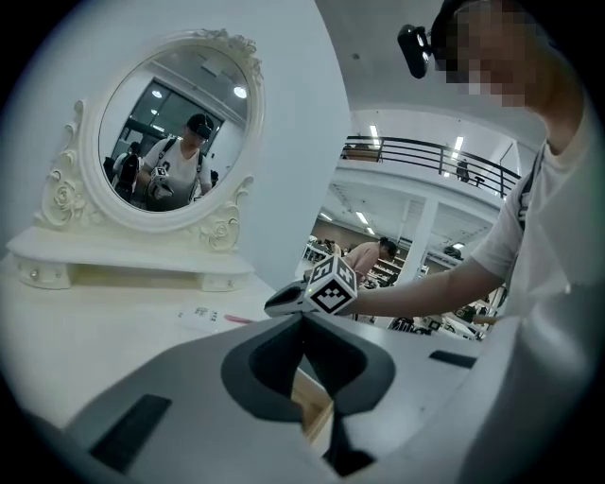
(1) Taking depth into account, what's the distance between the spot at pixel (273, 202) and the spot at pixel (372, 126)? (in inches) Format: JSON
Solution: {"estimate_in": 210.7}
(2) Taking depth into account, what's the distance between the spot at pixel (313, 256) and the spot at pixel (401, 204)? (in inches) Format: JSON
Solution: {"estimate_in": 143.7}
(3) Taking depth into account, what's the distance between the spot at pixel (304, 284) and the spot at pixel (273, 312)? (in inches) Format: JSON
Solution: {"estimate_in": 3.6}
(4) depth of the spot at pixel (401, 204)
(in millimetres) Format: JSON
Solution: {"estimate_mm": 2893}
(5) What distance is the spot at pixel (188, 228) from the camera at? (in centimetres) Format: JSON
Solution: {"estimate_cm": 39.2}
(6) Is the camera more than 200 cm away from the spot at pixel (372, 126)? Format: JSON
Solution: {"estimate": true}
